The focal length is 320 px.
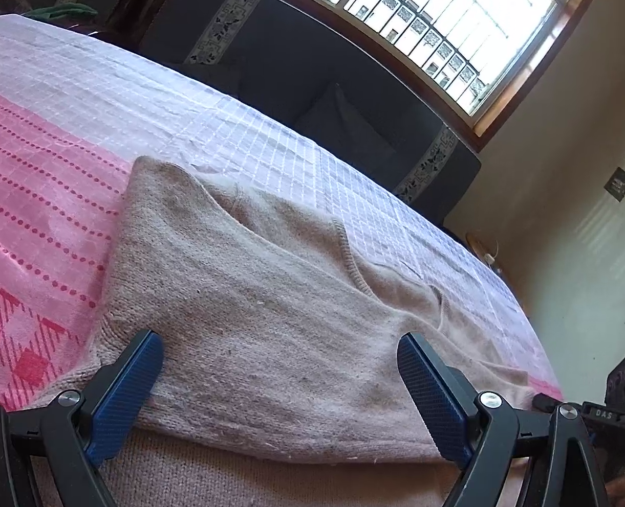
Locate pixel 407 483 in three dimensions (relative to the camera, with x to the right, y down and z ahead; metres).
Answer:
(0.056, 0.127, 0.135)

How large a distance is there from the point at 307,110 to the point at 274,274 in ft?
3.458

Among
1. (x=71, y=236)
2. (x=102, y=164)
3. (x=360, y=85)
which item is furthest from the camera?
(x=360, y=85)

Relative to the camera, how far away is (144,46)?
85.8 centimetres

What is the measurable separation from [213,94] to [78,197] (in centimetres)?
29.6

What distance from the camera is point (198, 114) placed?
298mm

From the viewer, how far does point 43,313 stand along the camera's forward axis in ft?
0.305

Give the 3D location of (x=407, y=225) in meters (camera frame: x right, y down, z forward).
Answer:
(0.146, -0.042, 0.466)

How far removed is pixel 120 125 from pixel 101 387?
22.0 centimetres

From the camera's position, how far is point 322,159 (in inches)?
16.78

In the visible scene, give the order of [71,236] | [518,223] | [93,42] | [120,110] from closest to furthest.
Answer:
1. [71,236]
2. [120,110]
3. [93,42]
4. [518,223]

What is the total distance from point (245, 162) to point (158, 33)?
40.69 inches

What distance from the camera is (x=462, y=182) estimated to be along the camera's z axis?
1343 millimetres

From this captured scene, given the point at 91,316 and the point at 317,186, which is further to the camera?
the point at 317,186

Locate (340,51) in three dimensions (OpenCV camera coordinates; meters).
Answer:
(0.123, -0.741, 0.991)

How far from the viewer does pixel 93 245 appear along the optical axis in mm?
130

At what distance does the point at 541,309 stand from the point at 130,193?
1856 millimetres

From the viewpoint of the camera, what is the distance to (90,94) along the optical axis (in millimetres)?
205

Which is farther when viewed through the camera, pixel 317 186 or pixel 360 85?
pixel 360 85

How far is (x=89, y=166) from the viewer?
0.517ft

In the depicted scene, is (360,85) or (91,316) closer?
(91,316)

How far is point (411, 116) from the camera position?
1.148 metres

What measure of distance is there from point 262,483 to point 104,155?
21.4 cm
